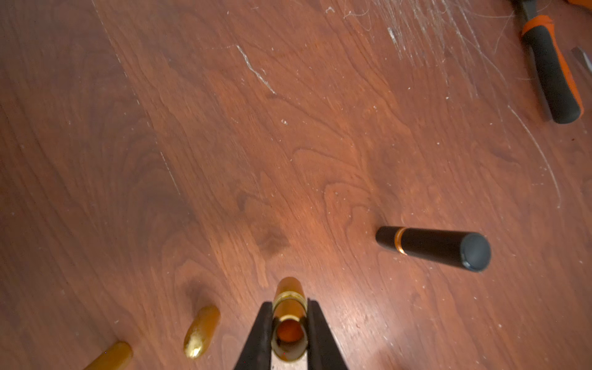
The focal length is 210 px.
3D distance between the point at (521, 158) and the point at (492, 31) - 133 mm.
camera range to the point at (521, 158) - 221 mm.
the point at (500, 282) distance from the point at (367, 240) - 147 mm.
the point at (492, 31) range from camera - 227 mm.
